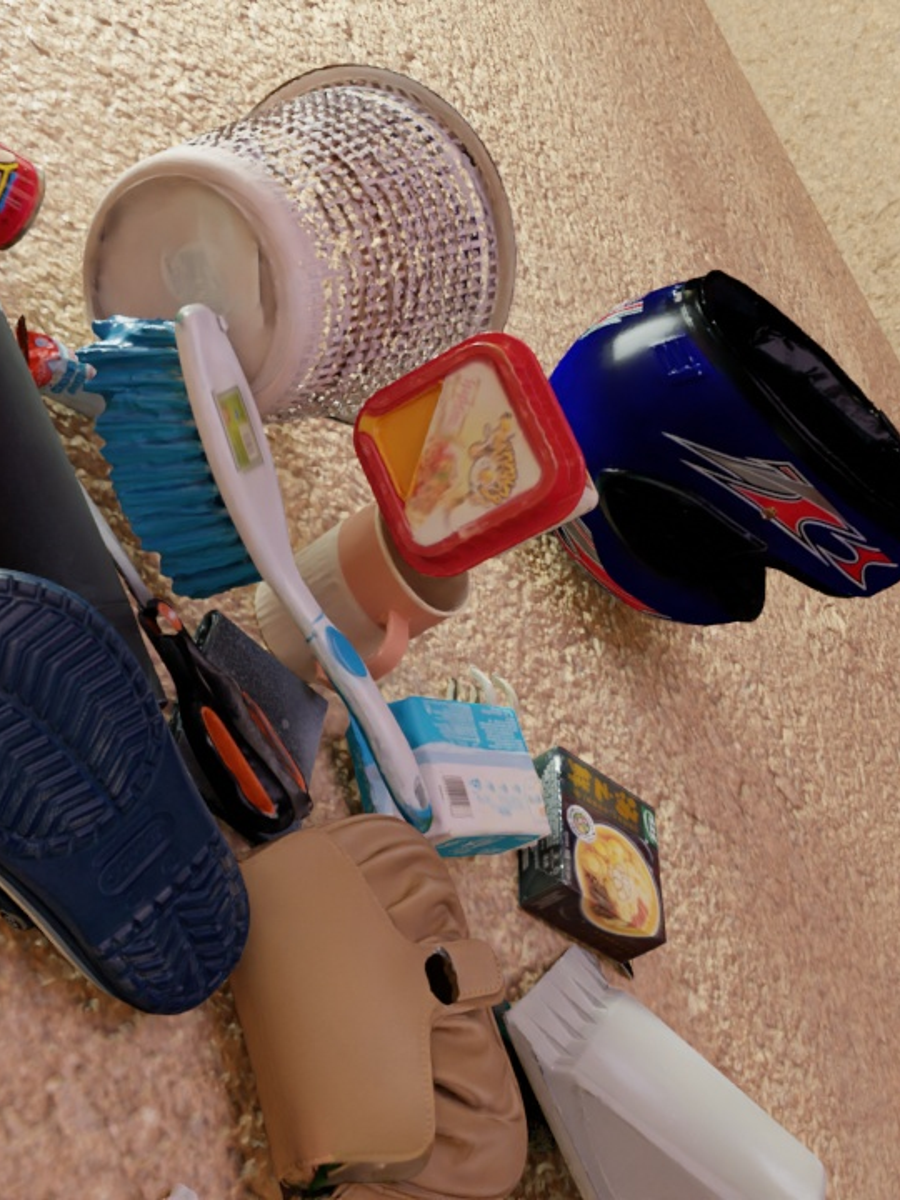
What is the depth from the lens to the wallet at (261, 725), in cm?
85.0
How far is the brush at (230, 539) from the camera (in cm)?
82.6
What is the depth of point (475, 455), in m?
0.824
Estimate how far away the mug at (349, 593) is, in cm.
90.5
